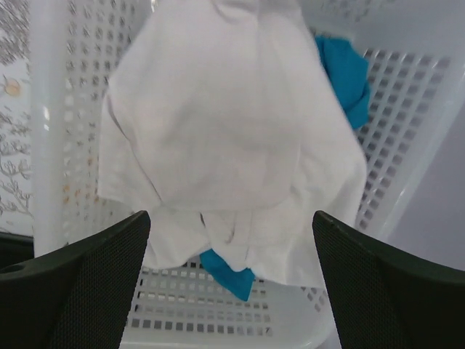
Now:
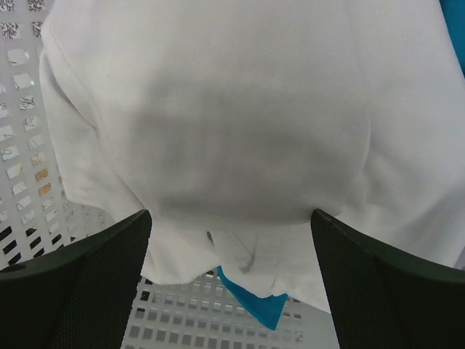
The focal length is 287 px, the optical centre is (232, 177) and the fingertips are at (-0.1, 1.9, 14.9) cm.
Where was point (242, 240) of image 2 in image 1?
[225, 219]
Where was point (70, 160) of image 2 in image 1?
[109, 164]
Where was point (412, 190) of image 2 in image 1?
[327, 180]
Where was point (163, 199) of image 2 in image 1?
[177, 191]
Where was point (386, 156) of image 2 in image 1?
[311, 158]
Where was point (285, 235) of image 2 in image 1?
[254, 214]
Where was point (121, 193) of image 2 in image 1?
[143, 188]
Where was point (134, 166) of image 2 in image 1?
[160, 169]
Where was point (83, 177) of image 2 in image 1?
[115, 177]
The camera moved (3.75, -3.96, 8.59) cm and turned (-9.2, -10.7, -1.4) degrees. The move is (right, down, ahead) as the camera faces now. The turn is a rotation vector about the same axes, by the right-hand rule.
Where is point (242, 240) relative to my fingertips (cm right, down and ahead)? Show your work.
Match in image 1: (225, 219)
Lens distortion: small
With the camera's turn undone = (225, 219) rotated by (9.2, 10.7, 1.4) degrees = (278, 173)
Shift in y = 173 − 240 = -67 px
Pixels from centre = 173 − 177 = -4 px
Depth = (focal length × move down − pixels from centre × move ahead) ÷ shift = (287 × (-3.96) − (-4) × 8.59) ÷ (-67) = (-1136.52 − (-34.36)) ÷ (-67) = -1102.16 ÷ (-67) = 16.5 cm
Right of the camera = (x − centre x) × depth ÷ focal length = (242 − 232) × 16.5 ÷ 287 = 0.6 cm
Down from the camera = (y − centre y) × depth ÷ focal length = (240 − 177) × 16.5 ÷ 287 = 3.6 cm
Offset = (right, down, depth) − fingertips = (0.6, 3.6, 16.5) − (-0.1, 1.9, 14.9) = (0.7, 1.7, 1.6) cm
Would the fingertips close on that exact spot? no
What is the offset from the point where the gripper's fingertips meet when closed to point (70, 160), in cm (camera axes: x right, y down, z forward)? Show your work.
Match in image 1: (109, 164)
Lens distortion: small
With the camera's turn undone = (109, 164) rotated by (9.2, 10.7, 1.4) degrees = (168, 117)
Shift in x = 168 − 70 = 98 px
Pixels from centre = 168 − 232 = -64 px
Depth = (focal length × move right − pixels from centre × move ahead) ÷ shift = (287 × 3.75 − (-64) × 8.59) ÷ 98 = (1076.25 − (-549.76)) ÷ 98 = 1626.01 ÷ 98 = 16.6 cm
Right of the camera = (x − centre x) × depth ÷ focal length = (70 − 232) × 16.6 ÷ 287 = -9.4 cm
Down from the camera = (y − centre y) × depth ÷ focal length = (160 − 177) × 16.6 ÷ 287 = -1.0 cm
Offset = (right, down, depth) − fingertips = (-9.4, -1.0, 16.6) − (-0.1, 1.9, 14.9) = (-9.3, -2.9, 1.7) cm
Would the fingertips close on that exact spot? no
